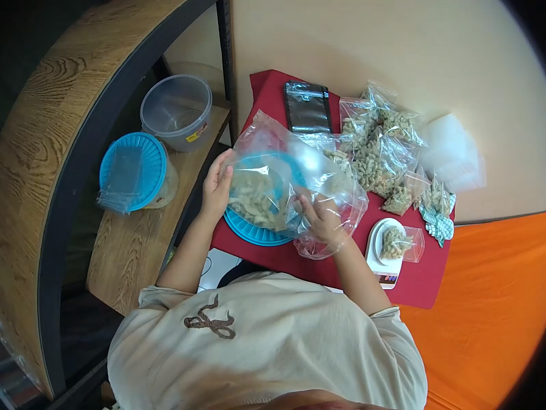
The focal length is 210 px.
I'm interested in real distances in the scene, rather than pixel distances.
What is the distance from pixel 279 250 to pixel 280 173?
0.170 m

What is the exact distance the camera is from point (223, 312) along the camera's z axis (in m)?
0.221

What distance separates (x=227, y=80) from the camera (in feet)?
1.861

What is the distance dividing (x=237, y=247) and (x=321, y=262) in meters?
0.202

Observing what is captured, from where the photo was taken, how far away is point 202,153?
2.199 feet

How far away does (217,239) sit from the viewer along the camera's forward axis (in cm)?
44.3

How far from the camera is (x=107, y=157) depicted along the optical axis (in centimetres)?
43.0

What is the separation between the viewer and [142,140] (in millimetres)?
458

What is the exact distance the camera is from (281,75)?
0.496m

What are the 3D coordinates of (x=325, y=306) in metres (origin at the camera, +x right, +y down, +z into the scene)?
(0.075, 0.137, 0.255)

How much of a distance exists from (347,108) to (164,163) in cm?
47.5

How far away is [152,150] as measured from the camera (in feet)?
1.504

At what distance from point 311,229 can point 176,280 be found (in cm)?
27.0

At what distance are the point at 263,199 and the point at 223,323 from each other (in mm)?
277

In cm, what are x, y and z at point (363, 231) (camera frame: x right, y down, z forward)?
(22.6, 6.7, 48.6)

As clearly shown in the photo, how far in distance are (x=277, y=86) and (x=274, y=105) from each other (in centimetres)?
6.4

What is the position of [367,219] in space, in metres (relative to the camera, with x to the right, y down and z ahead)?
(0.244, 0.038, 0.497)

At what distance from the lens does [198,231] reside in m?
0.368
